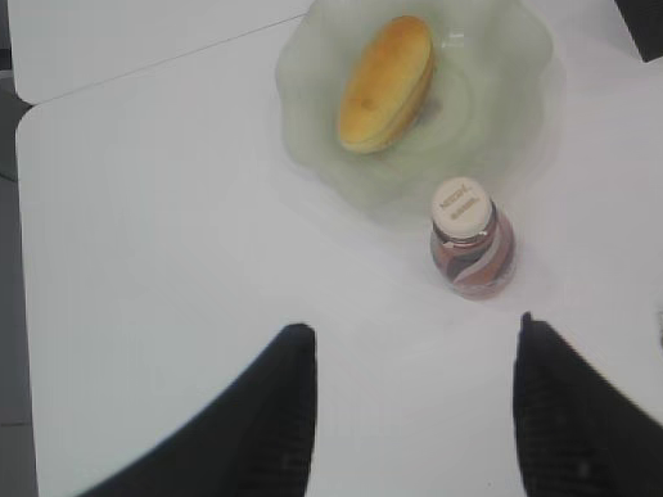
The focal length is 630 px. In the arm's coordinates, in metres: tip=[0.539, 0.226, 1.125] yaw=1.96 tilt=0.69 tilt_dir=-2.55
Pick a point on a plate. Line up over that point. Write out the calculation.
Plate: at (506, 132)
Where the gripper would land: (490, 394)
Error right in the image ~ 0.020 m
Error up in the image ~ 0.195 m
Image right, in the arm's axes = (cos(yaw), sin(yaw)) = (cos(1.96), sin(1.96)) = (-0.379, 0.925)
Image up, in the arm's axes = (-sin(yaw), cos(yaw)) = (-0.925, -0.379)
Move = error right * image right + error up * image up = 0.020 * (-0.379, 0.925) + 0.195 * (-0.925, -0.379) = (-0.188, -0.055) m
Target = tip + move = (0.539, 0.226) + (-0.188, -0.055) = (0.351, 0.171) m
Distance to move = sqrt((-0.188)**2 + (-0.055)**2) = 0.196 m
Lined up before moving (within 0.02 m)? 0.196 >= 0.02, so no
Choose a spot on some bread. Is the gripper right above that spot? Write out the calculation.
Bread: at (384, 82)
Where the gripper would land: (490, 394)
Error right in the image ~ -0.069 m
Error up in the image ~ 0.226 m
Image right, in the arm's axes = (cos(yaw), sin(yaw)) = (cos(1.96), sin(1.96)) = (-0.379, 0.925)
Image up, in the arm's axes = (-sin(yaw), cos(yaw)) = (-0.925, -0.379)
Move = error right * image right + error up * image up = -0.069 * (-0.379, 0.925) + 0.226 * (-0.925, -0.379) = (-0.183, -0.149) m
Target = tip + move = (0.539, 0.226) + (-0.183, -0.149) = (0.356, 0.077) m
Distance to move = sqrt((-0.183)**2 + (-0.149)**2) = 0.236 m
Lined up (within 0.02 m)? 0.236 >= 0.02, so no
